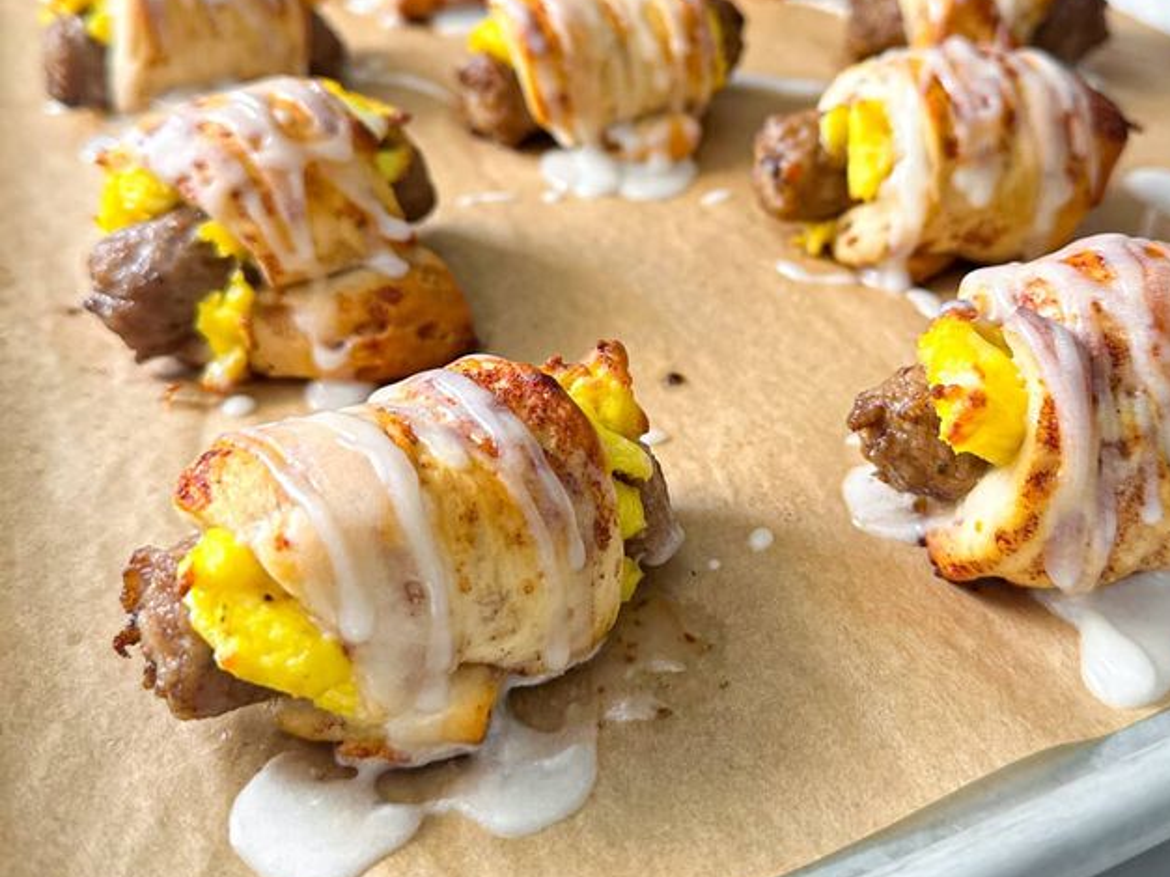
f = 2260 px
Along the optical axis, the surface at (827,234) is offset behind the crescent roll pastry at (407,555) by 13.7 cm.
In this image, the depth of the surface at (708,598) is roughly 36.9 cm.
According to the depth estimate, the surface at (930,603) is 36.7 cm from the camera.
